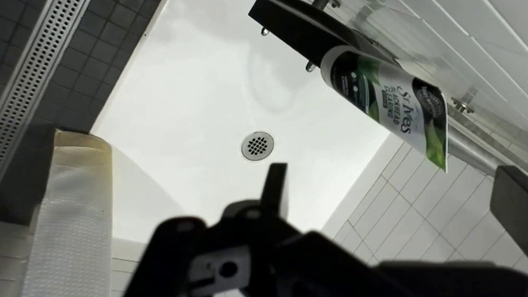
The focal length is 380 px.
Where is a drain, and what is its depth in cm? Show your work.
Position in the image: (258, 146)
Opposite edges: (241, 146), (273, 146)
Span in the image = 273 - 241 = 32 px
Physical span: about 11.7 cm
Distance from the camera = focal length * physical span / span in the image = 380 * 11.7 / 32 = 138.9 cm
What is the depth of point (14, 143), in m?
0.998
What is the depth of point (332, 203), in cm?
166.0
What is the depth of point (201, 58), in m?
1.123
